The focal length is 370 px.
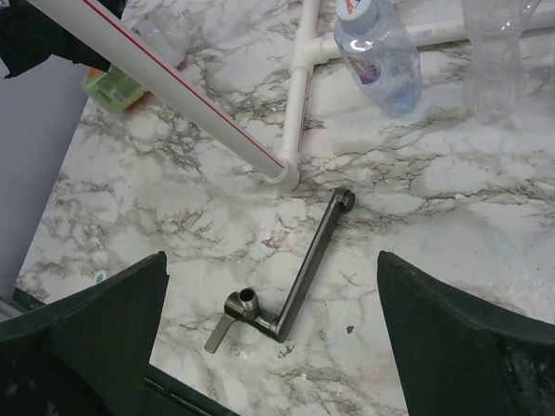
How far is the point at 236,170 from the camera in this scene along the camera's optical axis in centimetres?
54.0

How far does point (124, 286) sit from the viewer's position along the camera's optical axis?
11.1cm

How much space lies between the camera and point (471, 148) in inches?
15.68

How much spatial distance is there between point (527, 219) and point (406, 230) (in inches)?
4.59

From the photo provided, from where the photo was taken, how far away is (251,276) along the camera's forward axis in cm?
48.0

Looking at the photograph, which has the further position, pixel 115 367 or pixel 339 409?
pixel 339 409

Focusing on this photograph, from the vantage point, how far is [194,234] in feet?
1.78

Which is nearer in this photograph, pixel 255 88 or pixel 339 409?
pixel 339 409

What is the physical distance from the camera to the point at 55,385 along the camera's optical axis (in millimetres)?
78

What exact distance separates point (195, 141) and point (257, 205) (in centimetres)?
17.2

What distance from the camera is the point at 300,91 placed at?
495 millimetres

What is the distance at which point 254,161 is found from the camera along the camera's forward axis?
39.9cm

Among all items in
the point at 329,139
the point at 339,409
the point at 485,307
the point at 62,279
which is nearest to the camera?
the point at 485,307

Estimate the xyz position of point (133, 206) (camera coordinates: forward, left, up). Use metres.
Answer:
(0.619, 0.241, 0.002)

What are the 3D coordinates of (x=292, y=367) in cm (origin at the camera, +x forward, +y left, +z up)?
(42.3, -1.7, -18.6)

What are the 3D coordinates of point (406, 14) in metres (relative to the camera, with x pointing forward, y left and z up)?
(0.482, -0.171, 0.256)

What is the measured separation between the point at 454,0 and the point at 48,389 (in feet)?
1.82

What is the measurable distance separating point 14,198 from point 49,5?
2.150ft

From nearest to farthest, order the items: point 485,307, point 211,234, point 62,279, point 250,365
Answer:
1. point 485,307
2. point 250,365
3. point 211,234
4. point 62,279

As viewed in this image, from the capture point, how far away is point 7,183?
0.70 meters

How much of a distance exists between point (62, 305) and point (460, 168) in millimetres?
403

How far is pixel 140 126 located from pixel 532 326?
2.262ft

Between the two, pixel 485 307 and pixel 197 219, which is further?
pixel 197 219
